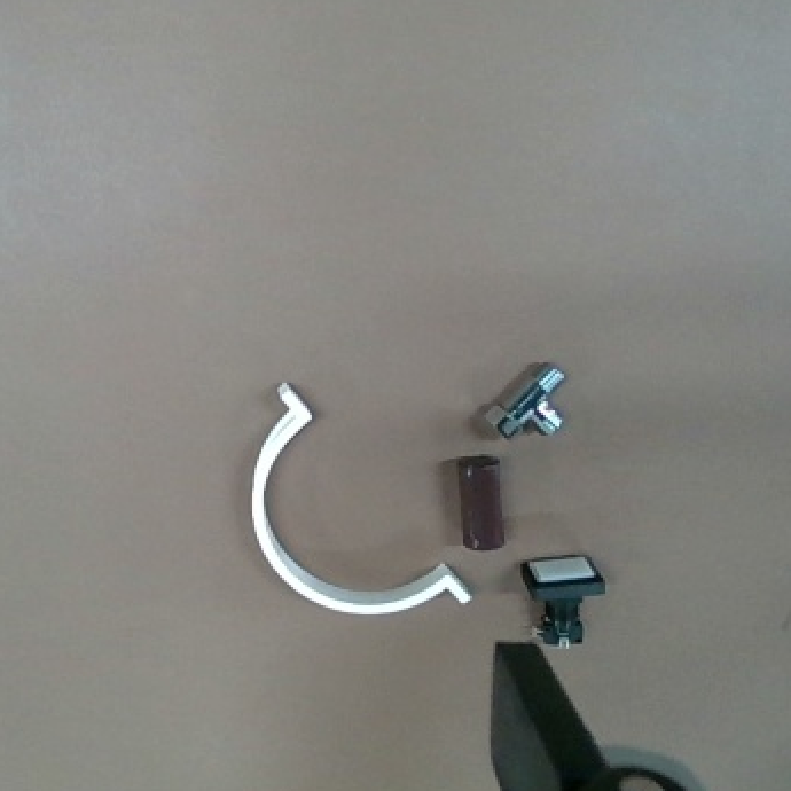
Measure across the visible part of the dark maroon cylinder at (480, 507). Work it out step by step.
True span ~ 6.6 cm
Edge pixels: (477, 456), (484, 550)
Span in pixels = sqrt((484 - 477)**2 + (550 - 456)**2) = 94 px
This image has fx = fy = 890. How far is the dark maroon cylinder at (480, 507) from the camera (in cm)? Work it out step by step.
Depth = focal length * true span / span in pixels = 890 * 6.6 / 94 = 62.5 cm
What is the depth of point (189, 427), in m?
0.63
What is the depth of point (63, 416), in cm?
62.5
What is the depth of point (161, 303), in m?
0.61
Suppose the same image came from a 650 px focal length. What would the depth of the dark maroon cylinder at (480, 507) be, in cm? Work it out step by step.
Depth = focal length * true span / span in pixels = 650 * 6.6 / 94 = 45.6 cm
